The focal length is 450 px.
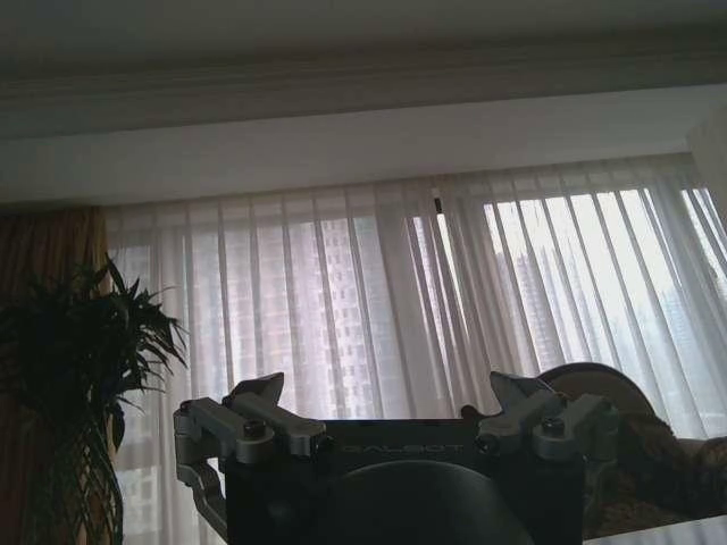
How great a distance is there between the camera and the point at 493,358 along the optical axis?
2562 mm

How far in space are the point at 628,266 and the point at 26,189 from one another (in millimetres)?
3376

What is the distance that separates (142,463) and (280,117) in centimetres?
185.9

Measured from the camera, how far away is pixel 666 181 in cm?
299.6

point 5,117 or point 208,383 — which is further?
point 208,383

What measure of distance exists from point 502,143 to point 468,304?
925 millimetres

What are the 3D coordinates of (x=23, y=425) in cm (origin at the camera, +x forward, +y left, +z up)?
(208.4, 161.1, -69.4)

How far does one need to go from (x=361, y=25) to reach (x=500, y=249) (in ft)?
5.08

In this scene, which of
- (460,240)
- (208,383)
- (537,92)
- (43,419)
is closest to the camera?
(43,419)

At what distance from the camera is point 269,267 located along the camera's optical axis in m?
2.60

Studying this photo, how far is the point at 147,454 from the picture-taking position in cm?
229.4

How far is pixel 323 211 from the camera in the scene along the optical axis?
2.73 m

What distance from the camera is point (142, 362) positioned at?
197.7cm

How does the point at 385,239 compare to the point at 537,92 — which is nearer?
the point at 537,92

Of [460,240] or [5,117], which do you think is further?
[460,240]

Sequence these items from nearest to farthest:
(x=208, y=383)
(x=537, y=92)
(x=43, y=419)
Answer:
1. (x=43, y=419)
2. (x=537, y=92)
3. (x=208, y=383)

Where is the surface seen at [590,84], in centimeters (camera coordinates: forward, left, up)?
(200.9, -102.0, 87.9)

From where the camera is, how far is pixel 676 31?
6.785 feet

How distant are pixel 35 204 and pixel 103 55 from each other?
105.6 centimetres

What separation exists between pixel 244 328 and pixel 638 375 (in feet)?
7.42

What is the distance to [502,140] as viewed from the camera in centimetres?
234.8

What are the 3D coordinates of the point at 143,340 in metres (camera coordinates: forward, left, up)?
(1.917, 0.956, -0.268)

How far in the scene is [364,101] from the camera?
1.91m
